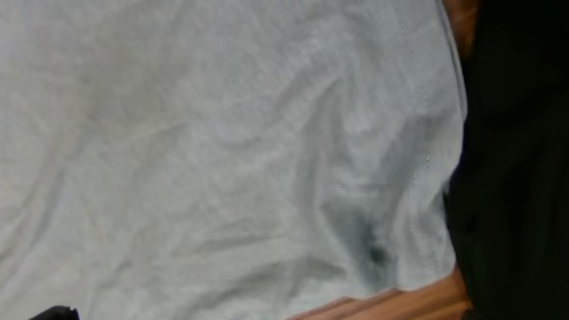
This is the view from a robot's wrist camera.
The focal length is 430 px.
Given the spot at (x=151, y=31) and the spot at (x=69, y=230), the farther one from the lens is the spot at (x=69, y=230).
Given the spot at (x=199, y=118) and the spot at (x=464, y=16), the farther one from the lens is the spot at (x=199, y=118).
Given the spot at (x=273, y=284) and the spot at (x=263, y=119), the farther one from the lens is the spot at (x=273, y=284).
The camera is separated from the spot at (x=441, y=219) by 21.8 cm.
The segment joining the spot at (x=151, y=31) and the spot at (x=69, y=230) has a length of 13.8 cm.
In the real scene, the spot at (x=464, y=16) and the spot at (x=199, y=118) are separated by 12.9 cm, point to point.
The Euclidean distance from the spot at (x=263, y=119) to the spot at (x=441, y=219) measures 10.2 cm.
